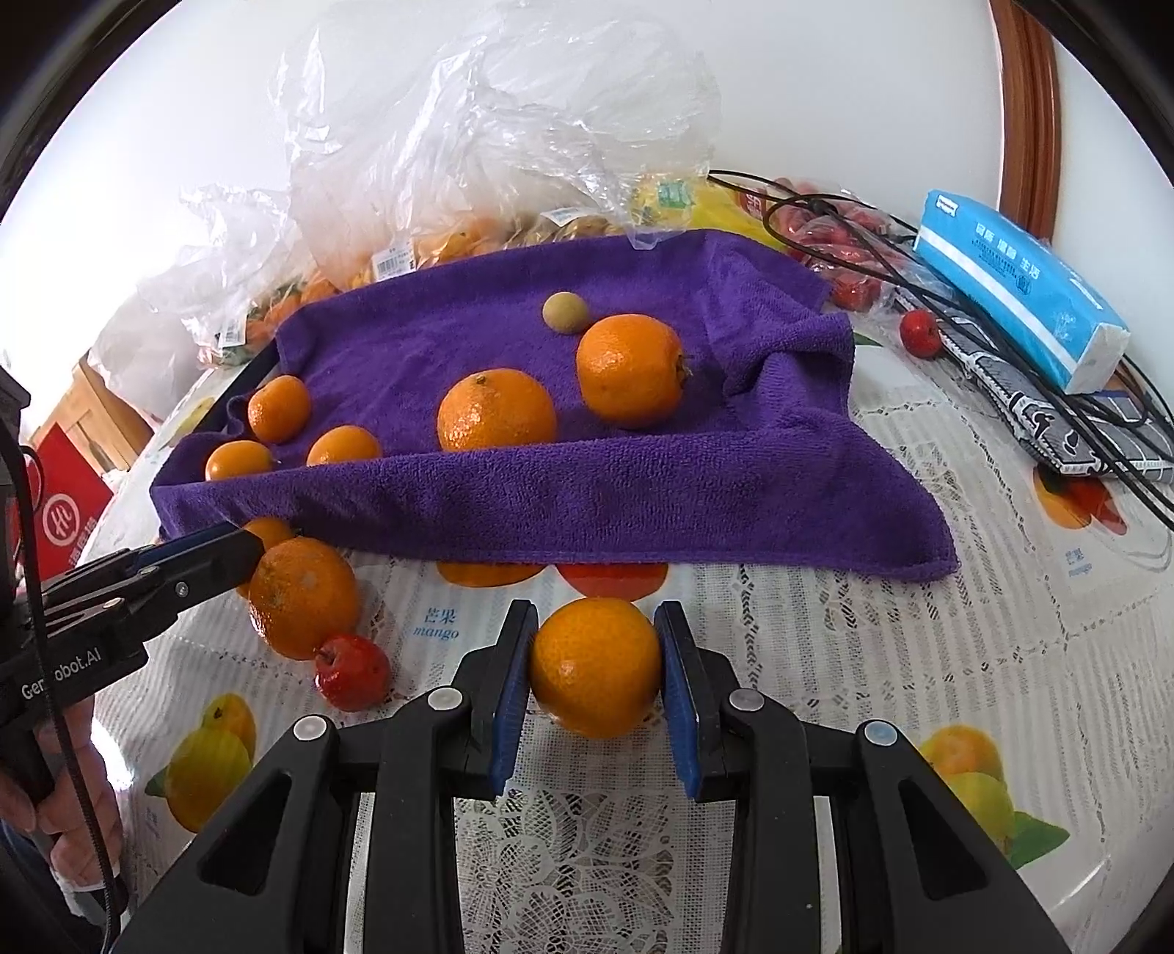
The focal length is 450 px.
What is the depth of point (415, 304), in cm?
28.2
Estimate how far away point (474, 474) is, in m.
0.128
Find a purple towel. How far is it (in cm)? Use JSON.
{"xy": [760, 468], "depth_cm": 11.5}
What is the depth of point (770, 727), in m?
0.068
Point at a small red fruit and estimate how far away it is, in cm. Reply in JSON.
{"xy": [352, 671], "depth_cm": 10.9}
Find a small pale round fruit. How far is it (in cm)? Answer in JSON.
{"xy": [564, 312], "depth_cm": 22.1}
